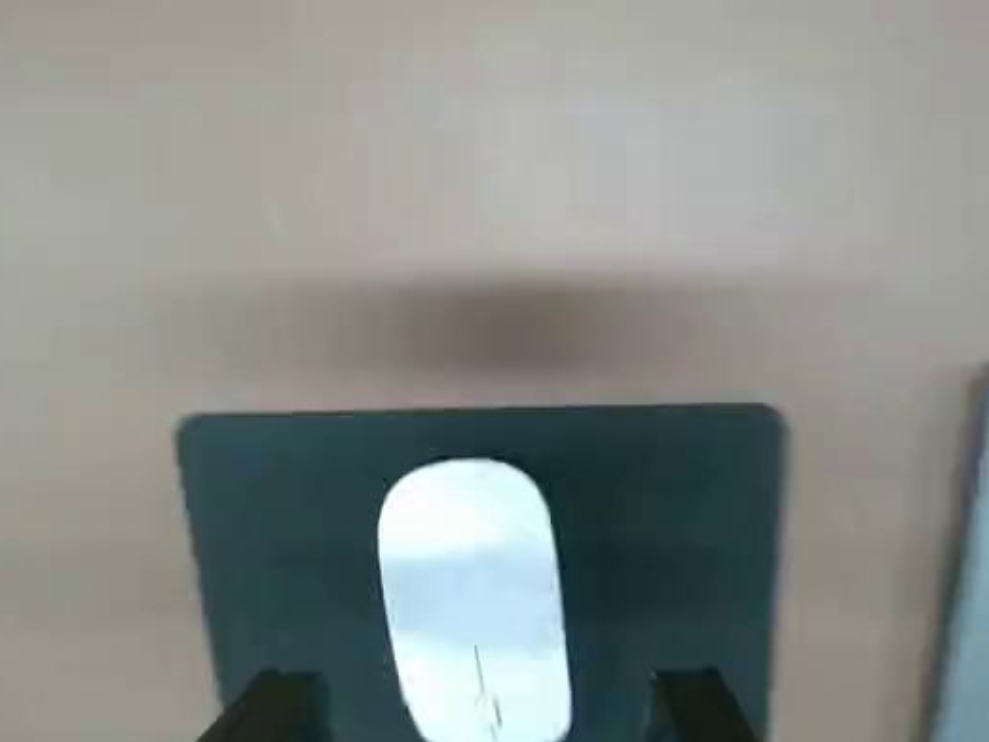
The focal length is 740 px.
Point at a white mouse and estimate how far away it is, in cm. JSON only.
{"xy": [469, 575], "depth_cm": 22.7}
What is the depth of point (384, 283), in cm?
22.9
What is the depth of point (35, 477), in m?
0.254
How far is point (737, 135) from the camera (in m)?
0.212
